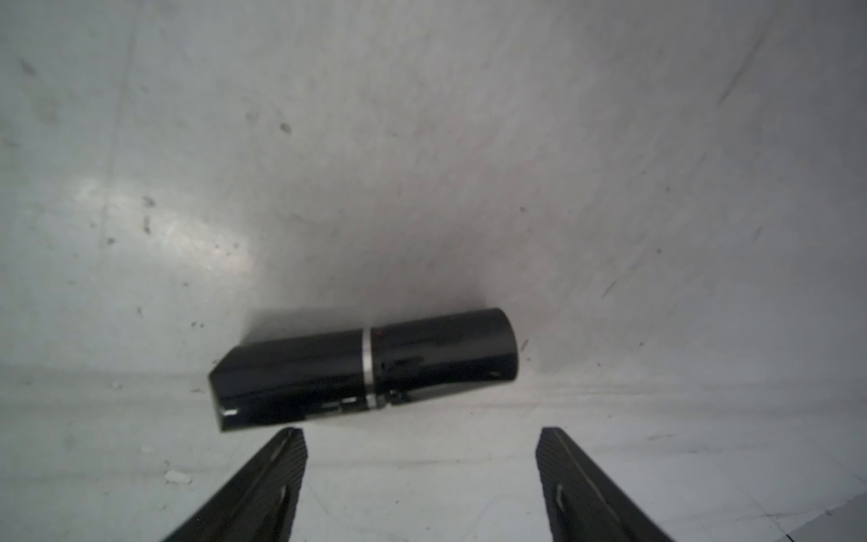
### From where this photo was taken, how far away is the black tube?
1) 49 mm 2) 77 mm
2

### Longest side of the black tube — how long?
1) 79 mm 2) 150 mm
1

